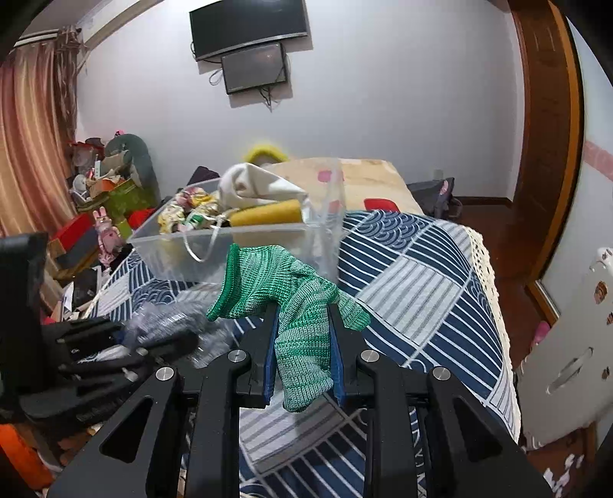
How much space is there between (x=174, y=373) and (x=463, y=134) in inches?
77.70

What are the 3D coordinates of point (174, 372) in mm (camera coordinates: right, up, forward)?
(-42, -39, 64)

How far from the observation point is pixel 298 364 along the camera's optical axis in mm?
93

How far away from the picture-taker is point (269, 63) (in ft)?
3.476

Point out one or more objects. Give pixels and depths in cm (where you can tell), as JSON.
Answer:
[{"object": "glove", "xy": [291, 299], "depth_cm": 11.2}, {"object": "bin", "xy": [230, 245]}, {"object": "bag", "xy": [169, 322], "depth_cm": 14.0}]

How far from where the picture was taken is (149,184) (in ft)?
4.984

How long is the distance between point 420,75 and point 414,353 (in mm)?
1708

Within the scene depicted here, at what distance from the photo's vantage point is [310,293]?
11.3 centimetres

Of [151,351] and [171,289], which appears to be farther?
[171,289]

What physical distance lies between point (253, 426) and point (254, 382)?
103 millimetres

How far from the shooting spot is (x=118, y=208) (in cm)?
125.4

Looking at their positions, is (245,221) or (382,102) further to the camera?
(382,102)

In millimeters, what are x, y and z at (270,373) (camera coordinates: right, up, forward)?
(-11, -42, 75)

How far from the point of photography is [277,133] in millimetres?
1408

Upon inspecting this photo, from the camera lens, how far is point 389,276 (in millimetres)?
207

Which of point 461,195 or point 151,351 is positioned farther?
point 461,195

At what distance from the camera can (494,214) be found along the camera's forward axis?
57.12 inches

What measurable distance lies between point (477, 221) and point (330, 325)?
6.172ft
